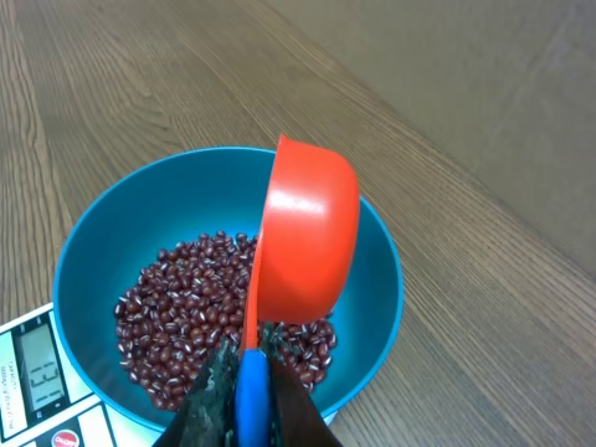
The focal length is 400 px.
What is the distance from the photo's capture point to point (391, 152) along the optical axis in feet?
1.448

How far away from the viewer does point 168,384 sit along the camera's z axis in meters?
0.202

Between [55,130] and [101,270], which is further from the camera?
[55,130]

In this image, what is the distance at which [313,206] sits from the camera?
0.116 meters

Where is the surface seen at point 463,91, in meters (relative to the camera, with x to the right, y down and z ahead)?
(0.159, -0.128, 0.405)

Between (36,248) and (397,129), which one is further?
(397,129)

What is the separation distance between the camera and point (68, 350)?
0.159 metres

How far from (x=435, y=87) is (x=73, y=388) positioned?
418mm

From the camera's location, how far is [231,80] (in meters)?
0.505

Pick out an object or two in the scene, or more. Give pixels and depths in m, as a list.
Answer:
- scoop (308, 236): 0.115 m
- scale (29, 365): 0.231 m
- beans (181, 304): 0.232 m

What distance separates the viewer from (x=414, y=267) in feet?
1.120

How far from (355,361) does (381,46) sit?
0.397 m

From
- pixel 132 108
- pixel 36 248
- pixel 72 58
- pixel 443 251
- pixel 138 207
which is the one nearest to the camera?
pixel 138 207

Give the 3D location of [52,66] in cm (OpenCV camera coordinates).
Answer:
(-31.3, -20.1, 48.4)

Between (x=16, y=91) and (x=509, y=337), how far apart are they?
0.556 meters

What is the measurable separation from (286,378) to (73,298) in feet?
0.504

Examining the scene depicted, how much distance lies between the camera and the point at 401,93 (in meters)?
0.478

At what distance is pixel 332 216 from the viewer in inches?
4.61
